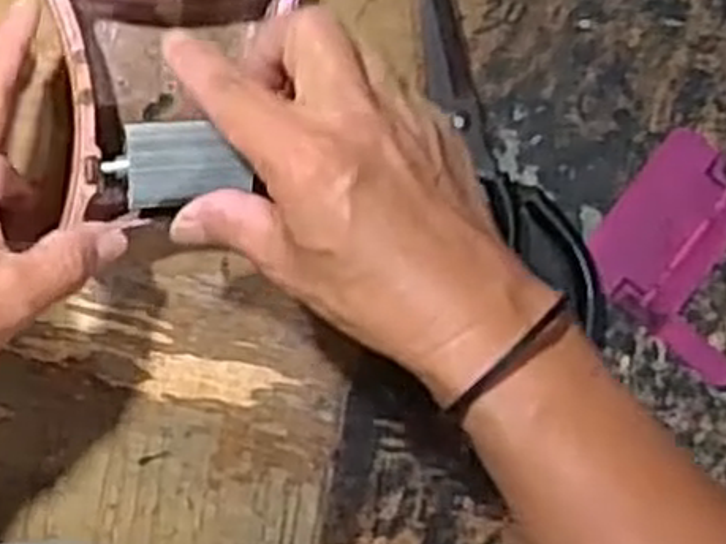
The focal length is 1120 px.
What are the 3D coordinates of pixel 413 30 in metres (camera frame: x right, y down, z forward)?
(0.021, -0.107, 0.498)

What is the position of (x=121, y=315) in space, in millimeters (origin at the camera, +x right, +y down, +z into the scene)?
(-108, 19, 487)

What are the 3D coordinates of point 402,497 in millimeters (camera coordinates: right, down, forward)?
(15, 103, 537)

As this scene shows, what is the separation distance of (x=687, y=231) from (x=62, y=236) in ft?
0.960

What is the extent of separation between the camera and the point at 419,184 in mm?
388

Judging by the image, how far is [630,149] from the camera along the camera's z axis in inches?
21.16

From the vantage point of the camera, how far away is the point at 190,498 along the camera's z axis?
20.04 inches

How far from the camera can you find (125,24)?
0.460m

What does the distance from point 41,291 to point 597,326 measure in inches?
10.53

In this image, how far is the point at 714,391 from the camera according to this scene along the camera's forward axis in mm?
568

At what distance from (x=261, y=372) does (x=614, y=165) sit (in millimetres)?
188

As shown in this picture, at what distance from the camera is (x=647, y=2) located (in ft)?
1.734

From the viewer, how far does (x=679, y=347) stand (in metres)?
0.560

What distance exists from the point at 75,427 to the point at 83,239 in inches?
4.37

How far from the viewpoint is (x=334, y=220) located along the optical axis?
0.380m

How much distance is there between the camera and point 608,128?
1.747 feet
